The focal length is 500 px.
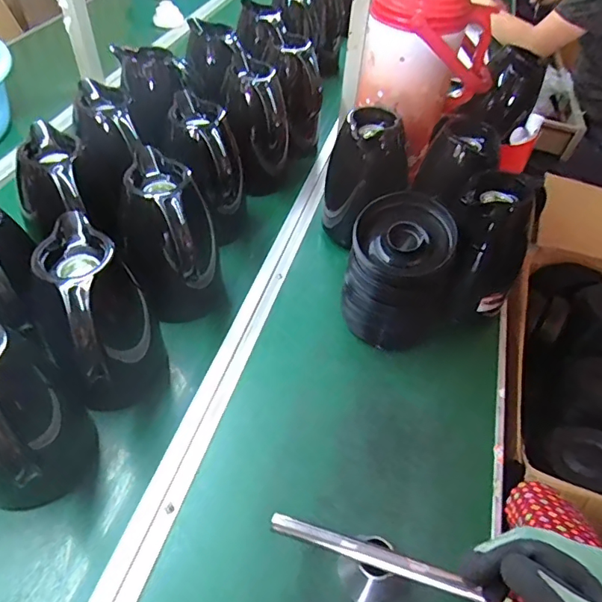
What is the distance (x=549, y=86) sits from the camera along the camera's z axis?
151.0 cm

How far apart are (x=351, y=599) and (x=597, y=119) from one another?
1.418 meters

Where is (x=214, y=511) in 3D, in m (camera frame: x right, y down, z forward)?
(-0.092, 0.224, 0.529)

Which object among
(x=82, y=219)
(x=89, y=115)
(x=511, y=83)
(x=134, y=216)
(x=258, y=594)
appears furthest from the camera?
(x=511, y=83)

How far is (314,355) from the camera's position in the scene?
0.670 m

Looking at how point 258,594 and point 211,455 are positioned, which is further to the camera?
point 211,455

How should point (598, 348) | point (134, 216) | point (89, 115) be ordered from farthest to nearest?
point (598, 348) → point (89, 115) → point (134, 216)

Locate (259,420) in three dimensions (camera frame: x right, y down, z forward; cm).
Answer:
(-5.1, 14.8, 61.1)

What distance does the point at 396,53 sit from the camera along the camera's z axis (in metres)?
0.772

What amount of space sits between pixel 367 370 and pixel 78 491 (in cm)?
36.3

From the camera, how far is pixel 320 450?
1.926 feet

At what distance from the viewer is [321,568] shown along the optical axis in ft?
1.626

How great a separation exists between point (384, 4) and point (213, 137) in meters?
0.355

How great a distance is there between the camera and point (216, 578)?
484 mm

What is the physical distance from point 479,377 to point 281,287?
30.2 centimetres

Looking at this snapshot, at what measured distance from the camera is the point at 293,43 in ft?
3.050

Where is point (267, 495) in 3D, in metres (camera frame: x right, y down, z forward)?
(-0.037, 0.214, 0.547)

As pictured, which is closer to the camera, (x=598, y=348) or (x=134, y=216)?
(x=134, y=216)

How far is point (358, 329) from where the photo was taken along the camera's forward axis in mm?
670

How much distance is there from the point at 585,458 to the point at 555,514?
26.0 centimetres

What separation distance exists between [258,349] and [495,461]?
322 millimetres

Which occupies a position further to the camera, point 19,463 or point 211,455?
point 211,455

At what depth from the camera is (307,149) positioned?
39.93 inches
